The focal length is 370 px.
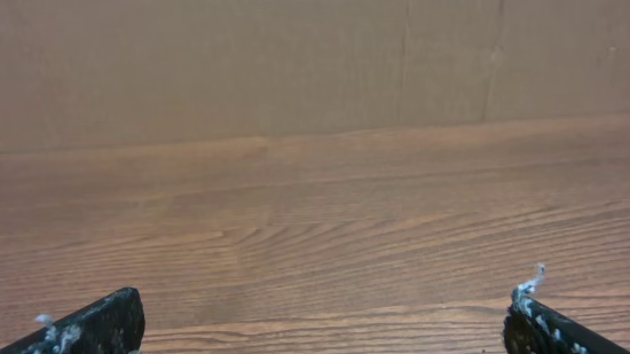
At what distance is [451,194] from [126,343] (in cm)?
40.5

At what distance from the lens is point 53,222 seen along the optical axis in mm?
435

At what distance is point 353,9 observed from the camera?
53.0 cm

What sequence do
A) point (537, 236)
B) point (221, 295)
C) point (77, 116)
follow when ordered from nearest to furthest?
point (221, 295), point (537, 236), point (77, 116)

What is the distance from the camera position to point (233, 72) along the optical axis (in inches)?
22.22

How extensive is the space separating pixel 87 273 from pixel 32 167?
0.309 meters

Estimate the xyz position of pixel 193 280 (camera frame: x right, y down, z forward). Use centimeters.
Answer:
(-11.1, 9.4, 34.2)

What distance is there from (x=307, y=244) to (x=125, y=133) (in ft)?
1.294

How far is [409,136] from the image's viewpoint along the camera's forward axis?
0.582 meters

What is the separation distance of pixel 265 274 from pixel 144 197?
220 millimetres

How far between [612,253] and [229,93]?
1.695ft

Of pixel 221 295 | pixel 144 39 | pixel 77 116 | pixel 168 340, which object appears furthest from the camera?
pixel 77 116

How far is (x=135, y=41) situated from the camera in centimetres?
53.7

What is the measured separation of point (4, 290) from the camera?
1.132 feet

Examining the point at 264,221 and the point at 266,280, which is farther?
the point at 264,221

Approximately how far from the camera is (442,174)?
0.474 metres

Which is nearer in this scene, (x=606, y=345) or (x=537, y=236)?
(x=606, y=345)

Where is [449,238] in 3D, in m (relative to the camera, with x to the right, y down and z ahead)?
(0.135, 0.062, 0.367)

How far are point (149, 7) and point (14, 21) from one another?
181 millimetres

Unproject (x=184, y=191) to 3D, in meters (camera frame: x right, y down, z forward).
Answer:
(-0.164, 0.019, 0.476)

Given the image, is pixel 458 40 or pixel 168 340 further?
pixel 458 40

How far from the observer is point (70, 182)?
51.6cm

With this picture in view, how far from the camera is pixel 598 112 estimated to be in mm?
621
